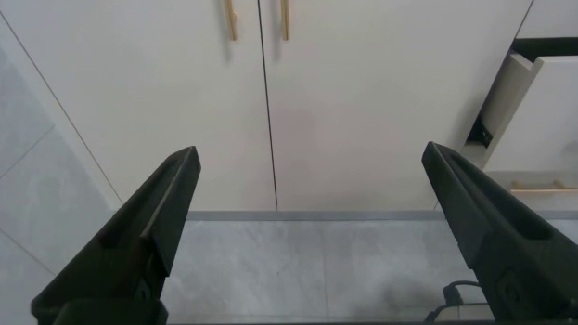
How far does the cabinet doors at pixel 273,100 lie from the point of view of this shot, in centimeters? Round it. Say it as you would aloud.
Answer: Fifty-six centimetres
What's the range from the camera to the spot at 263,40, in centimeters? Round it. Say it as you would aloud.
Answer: Forty-nine centimetres
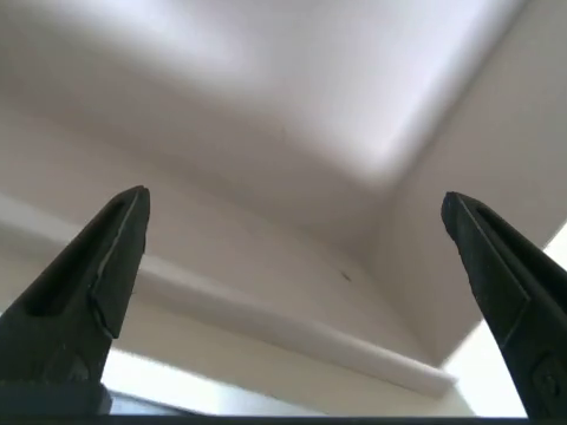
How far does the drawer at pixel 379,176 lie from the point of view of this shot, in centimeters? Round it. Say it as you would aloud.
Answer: Thirty-two centimetres
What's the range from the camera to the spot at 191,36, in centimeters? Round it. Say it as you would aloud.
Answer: Twenty-five centimetres
